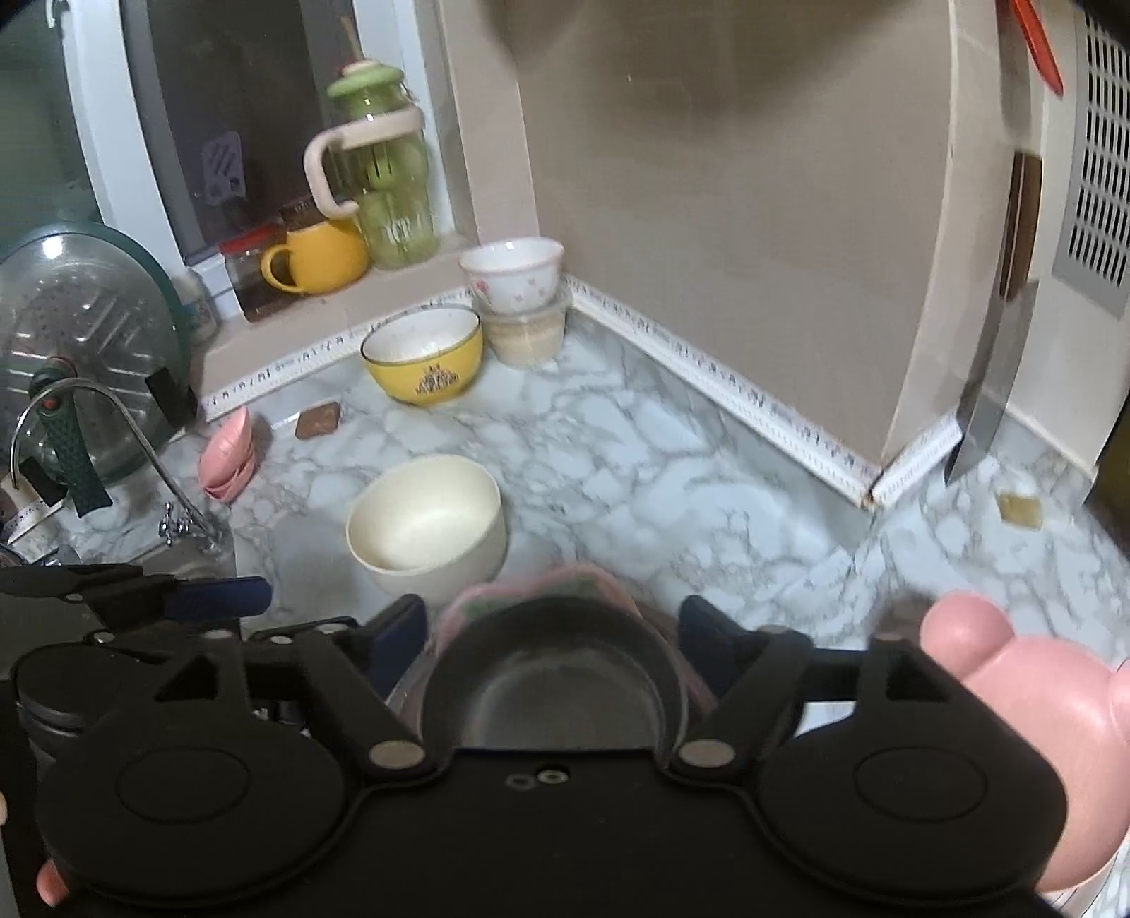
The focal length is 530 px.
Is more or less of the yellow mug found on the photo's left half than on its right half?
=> more
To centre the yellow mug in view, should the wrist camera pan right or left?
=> left
